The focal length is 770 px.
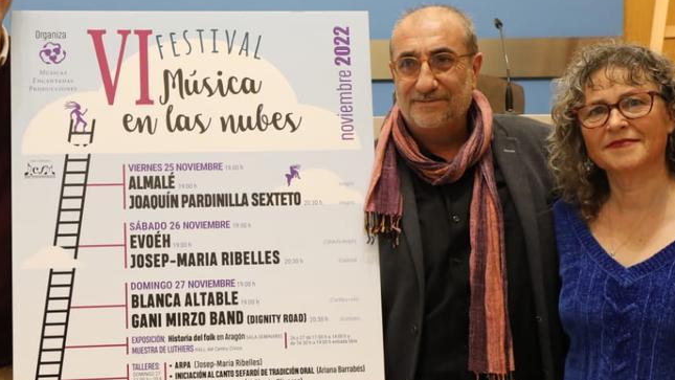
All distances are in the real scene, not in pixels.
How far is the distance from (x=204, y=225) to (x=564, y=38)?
11.1 ft

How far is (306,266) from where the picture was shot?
169 cm

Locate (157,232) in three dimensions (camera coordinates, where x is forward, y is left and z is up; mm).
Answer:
(1626, 388, -92)

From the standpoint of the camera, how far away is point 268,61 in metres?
1.74

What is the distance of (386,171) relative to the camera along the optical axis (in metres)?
1.68

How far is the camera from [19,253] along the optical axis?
4.95ft

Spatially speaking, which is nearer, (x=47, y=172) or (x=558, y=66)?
(x=47, y=172)

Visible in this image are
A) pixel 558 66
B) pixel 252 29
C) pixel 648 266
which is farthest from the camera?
pixel 558 66

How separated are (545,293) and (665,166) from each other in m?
0.33

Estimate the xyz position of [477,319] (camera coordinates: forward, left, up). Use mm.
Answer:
(1591, -277, -261)

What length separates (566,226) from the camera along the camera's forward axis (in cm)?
162

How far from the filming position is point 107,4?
13.7ft

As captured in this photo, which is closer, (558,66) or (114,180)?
(114,180)

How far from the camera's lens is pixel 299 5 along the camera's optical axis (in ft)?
14.2

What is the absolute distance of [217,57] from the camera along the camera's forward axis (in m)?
1.72

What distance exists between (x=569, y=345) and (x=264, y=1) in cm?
315

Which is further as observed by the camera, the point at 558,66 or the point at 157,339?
the point at 558,66

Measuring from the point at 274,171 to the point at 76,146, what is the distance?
1.42 ft

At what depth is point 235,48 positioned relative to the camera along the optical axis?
1.73 m

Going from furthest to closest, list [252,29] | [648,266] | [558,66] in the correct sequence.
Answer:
1. [558,66]
2. [252,29]
3. [648,266]

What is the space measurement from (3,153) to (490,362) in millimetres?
1078

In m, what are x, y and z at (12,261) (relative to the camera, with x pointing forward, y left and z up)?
(1.52, 0.67, -0.15)

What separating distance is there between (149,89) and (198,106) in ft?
0.38
